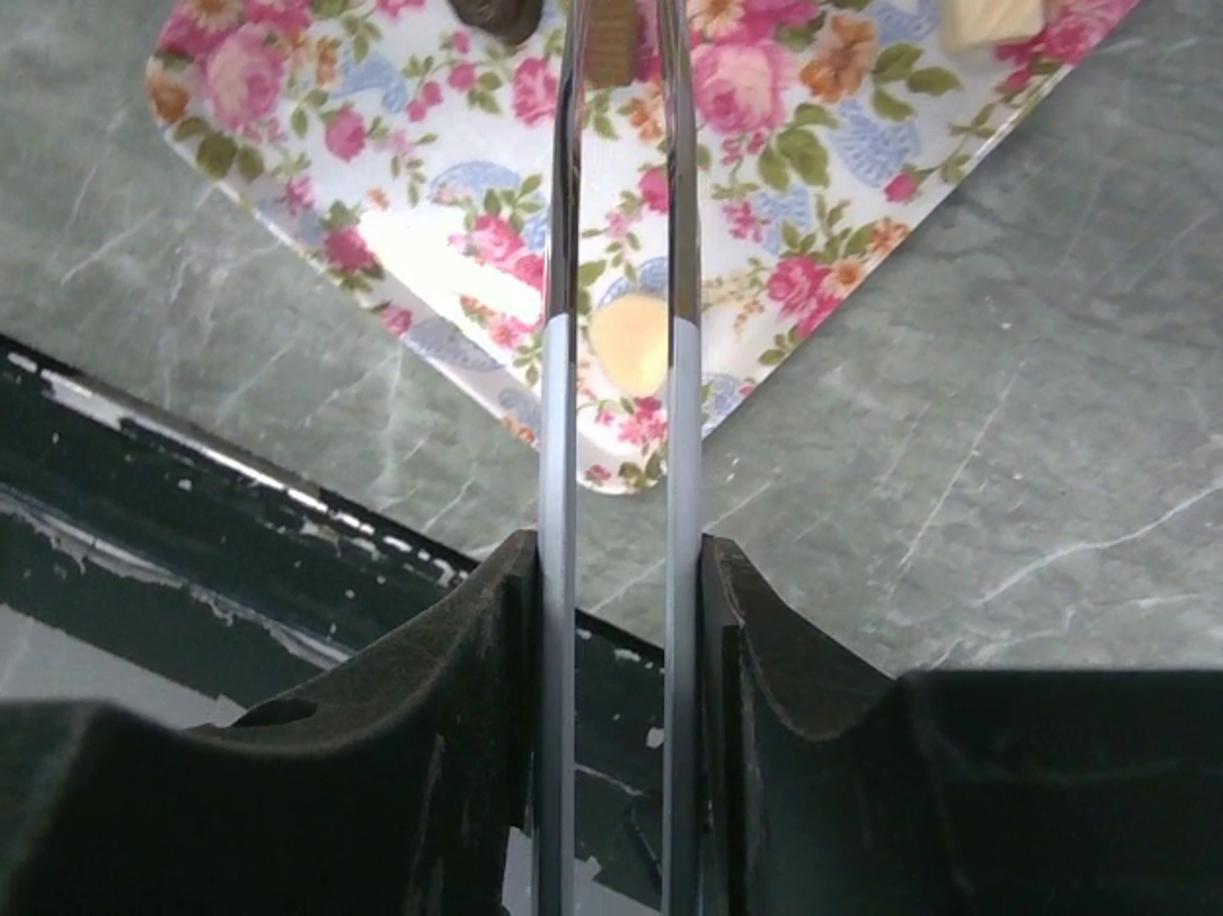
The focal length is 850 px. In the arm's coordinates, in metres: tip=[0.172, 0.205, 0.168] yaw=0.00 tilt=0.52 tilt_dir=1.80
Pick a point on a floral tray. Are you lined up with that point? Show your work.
Floral tray: at (360, 116)
Where the gripper would land: (702, 340)
Offset right in the picture: about -0.113 m
Offset up in the picture: about 0.072 m
Picture right, in the arm's axes = (cos(yaw), sin(yaw)) = (cos(0.00), sin(0.00)) = (1.000, 0.000)
Picture up, in the arm's axes = (-sin(yaw), cos(yaw)) = (0.000, 1.000)
Move = offset right * picture right + offset up * picture up = -0.113 * (1.000, 0.000) + 0.072 * (0.000, 1.000) = (-0.113, 0.072) m
Target = tip + move = (0.172, 0.205) + (-0.113, 0.072) = (0.059, 0.277) m
Distance to move = sqrt((-0.113)^2 + 0.072^2) = 0.134 m
Lined up (within 0.02 m)? 0.134 >= 0.02, so no
